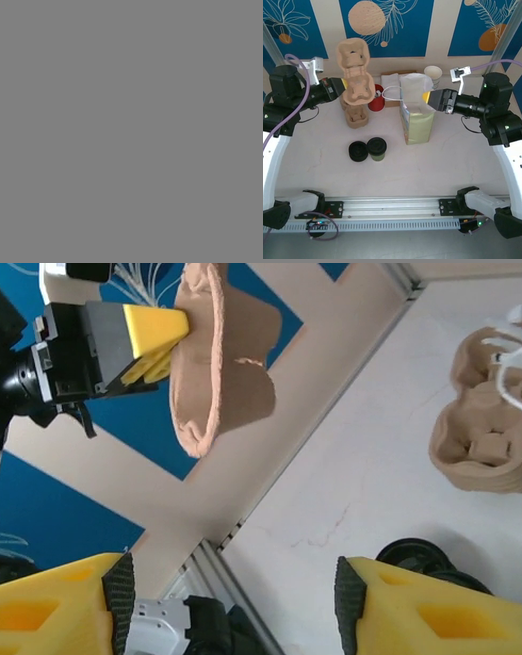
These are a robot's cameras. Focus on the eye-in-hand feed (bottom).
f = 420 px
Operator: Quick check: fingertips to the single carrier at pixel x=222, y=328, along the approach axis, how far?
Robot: 127 millimeters.
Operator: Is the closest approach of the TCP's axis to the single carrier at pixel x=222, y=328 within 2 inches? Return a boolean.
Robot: True
